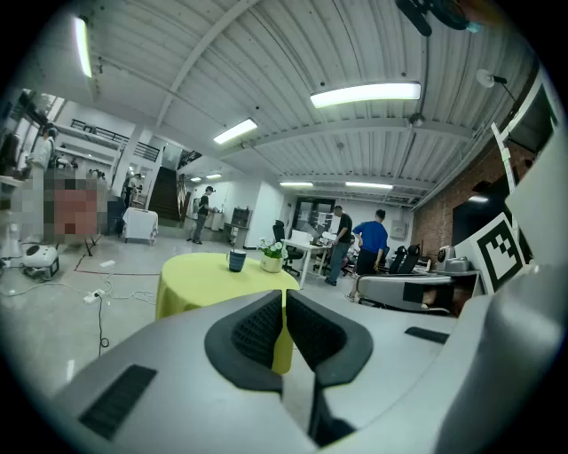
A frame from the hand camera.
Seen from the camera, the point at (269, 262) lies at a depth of 74 centimetres.
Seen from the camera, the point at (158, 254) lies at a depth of 206 centimetres.
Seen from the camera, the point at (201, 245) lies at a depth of 357 centimetres.
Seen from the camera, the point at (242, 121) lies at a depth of 192 centimetres.
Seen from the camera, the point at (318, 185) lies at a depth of 513 centimetres.
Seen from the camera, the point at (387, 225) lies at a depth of 449 centimetres.
